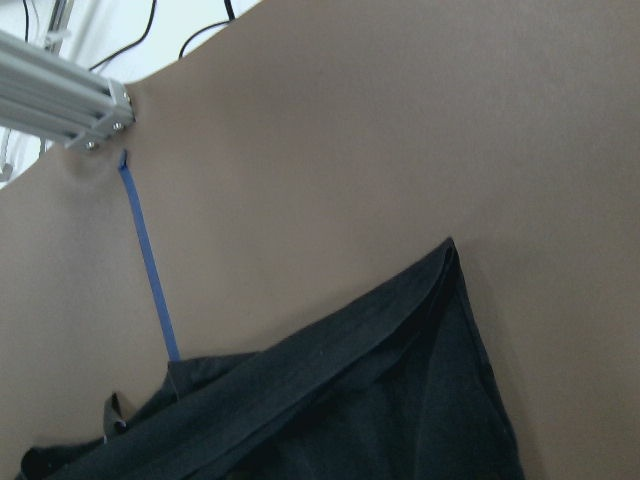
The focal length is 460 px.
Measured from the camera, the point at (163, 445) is 34 centimetres away.
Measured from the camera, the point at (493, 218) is 26 centimetres away.
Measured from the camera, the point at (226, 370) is 33 centimetres away.
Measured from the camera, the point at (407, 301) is 27 centimetres away.
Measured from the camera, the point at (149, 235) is 37 centimetres away.
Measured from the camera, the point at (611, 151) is 24 centimetres away.
